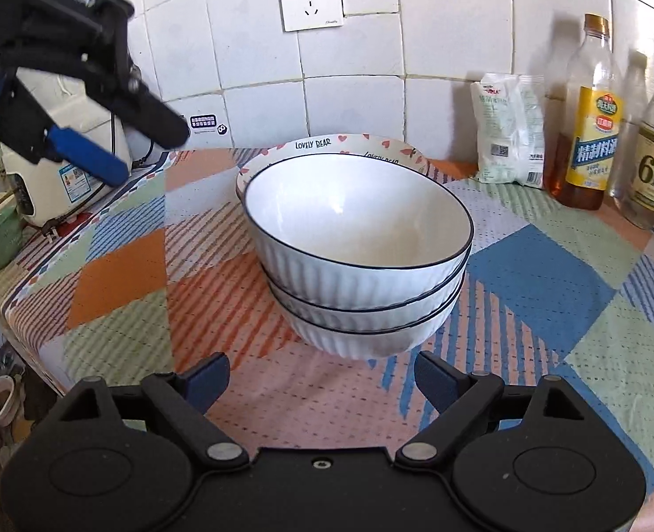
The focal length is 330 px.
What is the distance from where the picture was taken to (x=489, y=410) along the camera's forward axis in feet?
0.239

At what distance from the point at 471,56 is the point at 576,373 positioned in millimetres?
392

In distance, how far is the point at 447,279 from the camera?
13.7 centimetres

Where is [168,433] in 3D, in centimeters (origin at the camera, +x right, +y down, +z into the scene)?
(-3.9, 4.0, 6.5)

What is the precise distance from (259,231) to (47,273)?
16.22 inches

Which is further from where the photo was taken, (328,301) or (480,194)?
(480,194)

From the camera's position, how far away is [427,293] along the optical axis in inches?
5.28

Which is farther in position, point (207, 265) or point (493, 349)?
point (207, 265)

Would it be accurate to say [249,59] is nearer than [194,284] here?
No

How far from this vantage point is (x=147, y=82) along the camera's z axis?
50.9 cm

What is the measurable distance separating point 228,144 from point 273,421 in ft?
1.695

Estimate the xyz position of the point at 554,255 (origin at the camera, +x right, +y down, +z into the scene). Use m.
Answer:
(0.227, -0.014, 0.270)

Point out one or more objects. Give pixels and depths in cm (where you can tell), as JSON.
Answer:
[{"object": "white appliance", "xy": [42, 187]}, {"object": "white packet", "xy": [510, 130], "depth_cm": 33.8}]

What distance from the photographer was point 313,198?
203 millimetres

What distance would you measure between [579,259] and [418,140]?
282mm

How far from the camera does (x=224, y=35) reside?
41.8 centimetres

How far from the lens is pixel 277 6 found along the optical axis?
36.8 cm

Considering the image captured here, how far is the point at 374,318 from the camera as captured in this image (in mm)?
139
